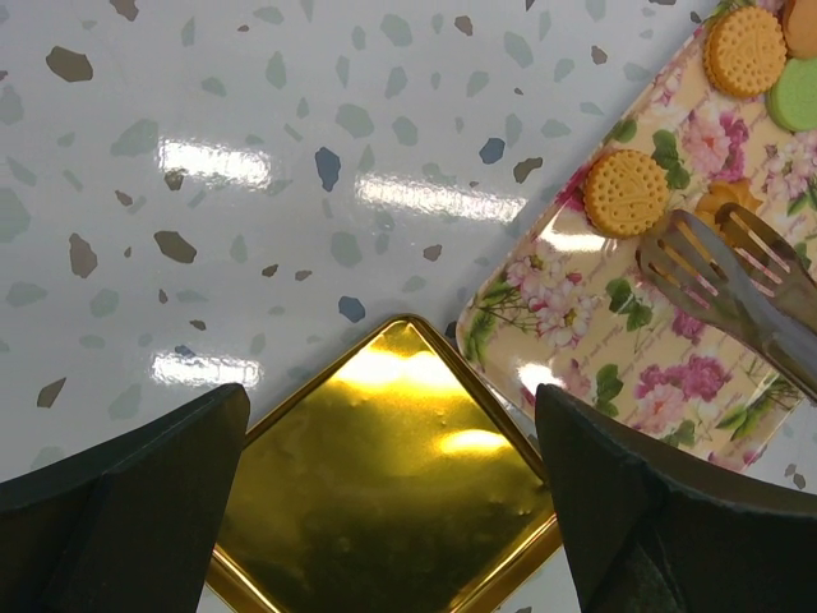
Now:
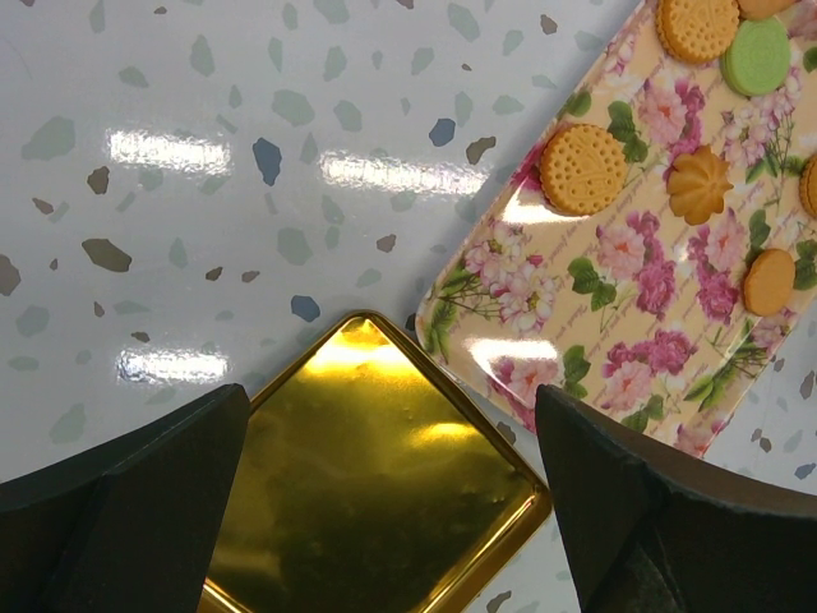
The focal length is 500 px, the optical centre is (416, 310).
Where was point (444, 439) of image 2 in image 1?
[475, 447]
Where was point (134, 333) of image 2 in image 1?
[192, 321]
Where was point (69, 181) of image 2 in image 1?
[149, 177]
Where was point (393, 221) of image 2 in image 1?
[440, 232]
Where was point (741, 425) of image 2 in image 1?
[774, 458]
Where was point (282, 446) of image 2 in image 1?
[320, 440]
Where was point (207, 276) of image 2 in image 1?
[263, 272]
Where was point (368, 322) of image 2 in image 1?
[410, 326]
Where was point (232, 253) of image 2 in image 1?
[289, 252]
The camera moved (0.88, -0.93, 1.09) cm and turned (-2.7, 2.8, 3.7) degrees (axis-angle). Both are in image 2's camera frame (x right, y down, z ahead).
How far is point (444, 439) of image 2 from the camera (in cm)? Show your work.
Match in image 1: (475, 447)
Lens distortion: small
Without the rotation = (475, 447) rotated by (2.7, -2.8, -3.7) degrees = (458, 418)
Shift in y = 418 - 439 = -21 px
Pixels from centre = 418 - 310 = 108 px
Depth = (focal length * move down - pixels from centre * move ahead) / shift = (500 * (-0.93) - 108 * 1.09) / (-21) = (-465 - 117.72) / (-21) = -582.72 / (-21) = 27.7 cm
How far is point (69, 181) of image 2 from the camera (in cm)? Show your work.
Match in image 1: (149, 177)
Lens distortion: small
Without the rotation = (149, 177) rotated by (2.7, -2.8, -3.7) degrees = (104, 166)
Shift in x = 104 - 69 = 35 px
Pixels from centre = 104 - 416 = -312 px
Depth = (focal length * move right - pixels from centre * move ahead) / shift = (500 * 0.88 - (-312) * 1.09) / 35 = (440 - (-340.08)) / 35 = 780.08 / 35 = 22.3 cm
